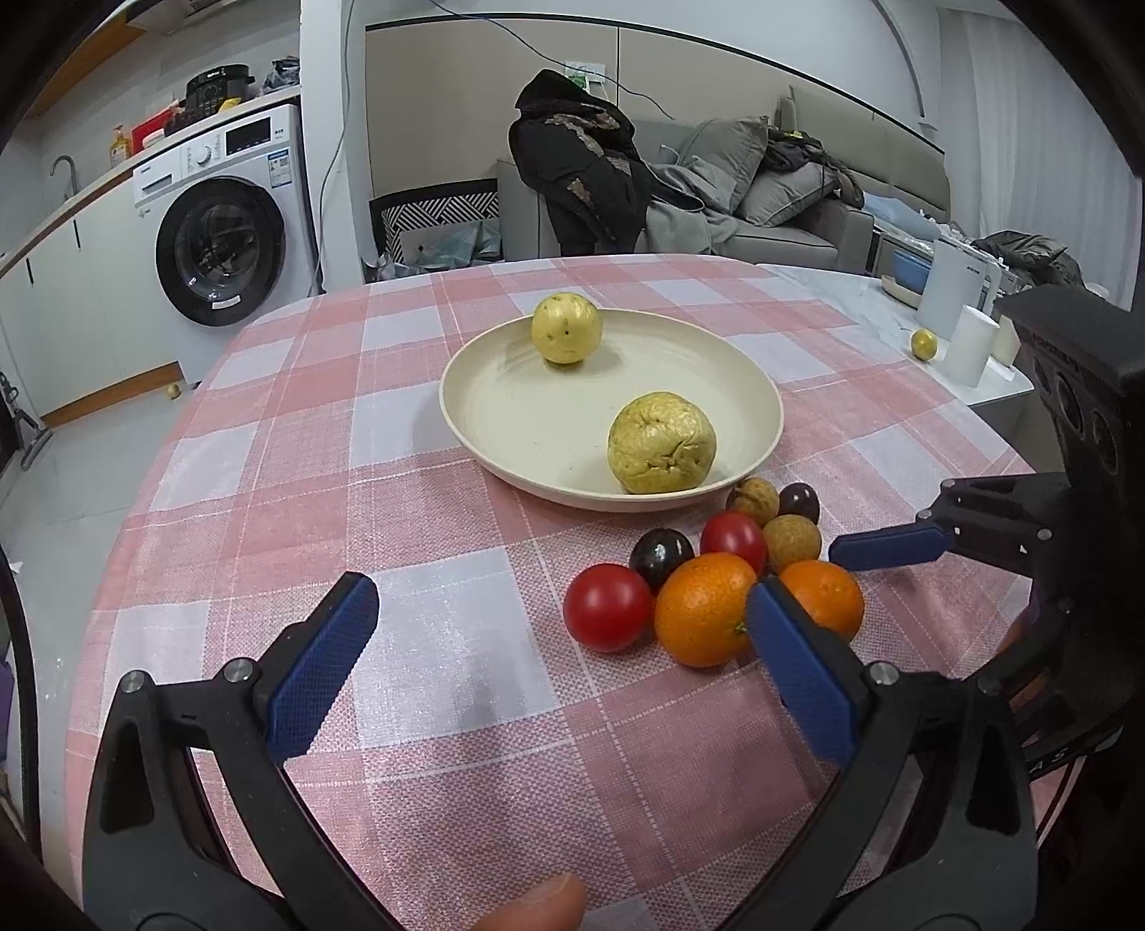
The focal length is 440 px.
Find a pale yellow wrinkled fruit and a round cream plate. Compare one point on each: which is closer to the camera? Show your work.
Pale yellow wrinkled fruit: pixel (662, 441), depth ≈ 17.6 cm
Round cream plate: pixel (534, 422), depth ≈ 25.0 cm
Comparison: 17.6 < 25.0
Closer: pale yellow wrinkled fruit
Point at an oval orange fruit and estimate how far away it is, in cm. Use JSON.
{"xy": [701, 602], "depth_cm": 12.7}
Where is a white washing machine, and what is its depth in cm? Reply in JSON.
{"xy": [224, 205], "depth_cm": 89.3}
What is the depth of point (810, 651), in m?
0.073
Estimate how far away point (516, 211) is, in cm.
130.6
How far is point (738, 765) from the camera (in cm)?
11.1
